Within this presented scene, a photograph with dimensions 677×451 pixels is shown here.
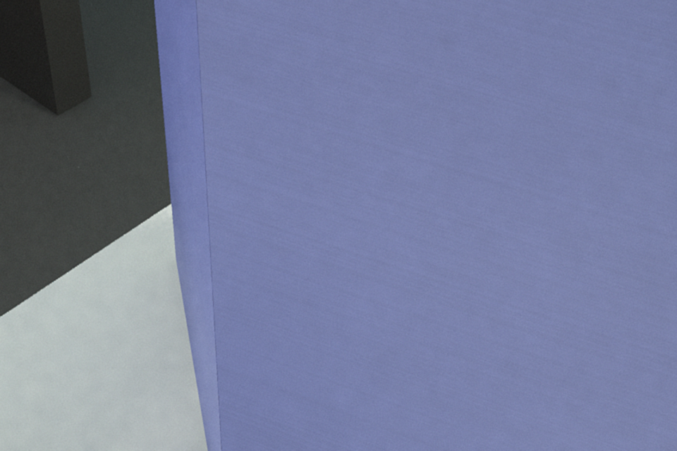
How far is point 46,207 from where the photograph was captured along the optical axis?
76.73 inches

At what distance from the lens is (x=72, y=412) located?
81.0cm

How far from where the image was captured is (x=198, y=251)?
63.0 cm

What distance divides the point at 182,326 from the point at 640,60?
1.747 ft

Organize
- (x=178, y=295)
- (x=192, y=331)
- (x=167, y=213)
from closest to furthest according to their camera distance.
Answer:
(x=192, y=331)
(x=178, y=295)
(x=167, y=213)

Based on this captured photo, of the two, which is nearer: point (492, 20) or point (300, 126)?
point (492, 20)

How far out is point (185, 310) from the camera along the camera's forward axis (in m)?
0.86

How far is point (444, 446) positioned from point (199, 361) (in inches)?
9.69

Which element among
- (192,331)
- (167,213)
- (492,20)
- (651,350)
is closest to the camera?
(492,20)

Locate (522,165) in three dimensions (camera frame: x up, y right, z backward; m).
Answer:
(0.020, 0.063, -0.432)

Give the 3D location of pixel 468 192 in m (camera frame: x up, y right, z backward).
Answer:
(0.012, 0.046, -0.450)

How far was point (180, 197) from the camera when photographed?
2.441 feet

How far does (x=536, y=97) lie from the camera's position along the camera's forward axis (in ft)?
1.35

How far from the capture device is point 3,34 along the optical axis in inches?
82.21

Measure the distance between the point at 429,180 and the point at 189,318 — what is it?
0.39 metres

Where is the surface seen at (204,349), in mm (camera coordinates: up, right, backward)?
(-67, -73, -689)

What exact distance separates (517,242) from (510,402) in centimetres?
8.7

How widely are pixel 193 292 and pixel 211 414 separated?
0.07 metres

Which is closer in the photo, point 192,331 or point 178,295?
point 192,331

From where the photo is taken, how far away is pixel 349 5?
16.48 inches

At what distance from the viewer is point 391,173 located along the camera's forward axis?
0.46 meters

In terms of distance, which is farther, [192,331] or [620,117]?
[192,331]

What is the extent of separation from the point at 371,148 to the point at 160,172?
1.59 meters
